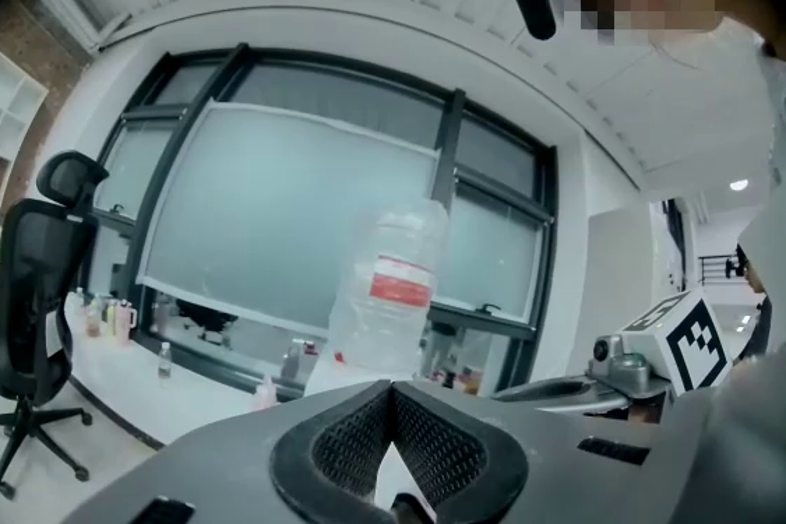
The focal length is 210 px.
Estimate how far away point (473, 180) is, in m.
1.12
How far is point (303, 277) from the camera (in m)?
1.05
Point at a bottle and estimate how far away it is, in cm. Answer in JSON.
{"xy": [379, 315], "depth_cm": 48.7}
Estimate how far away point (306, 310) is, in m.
1.05
